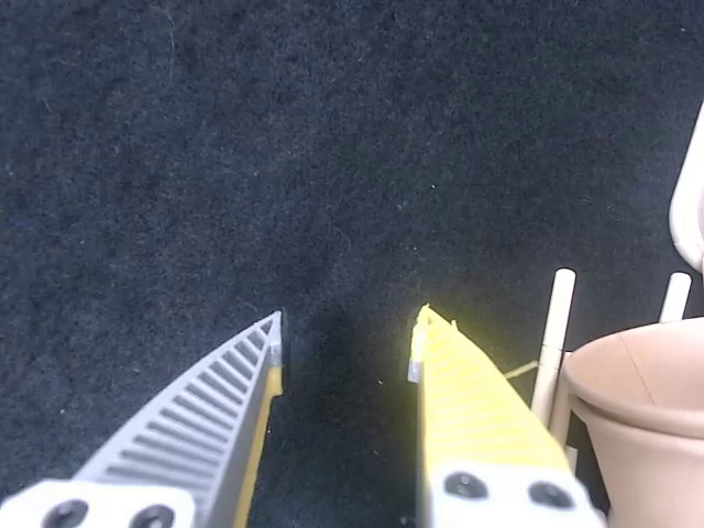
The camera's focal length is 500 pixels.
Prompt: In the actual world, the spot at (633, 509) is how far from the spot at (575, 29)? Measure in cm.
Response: 15.0

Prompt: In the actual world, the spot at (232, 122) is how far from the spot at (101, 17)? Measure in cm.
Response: 5.2

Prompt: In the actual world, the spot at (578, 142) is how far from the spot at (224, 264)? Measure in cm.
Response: 12.4

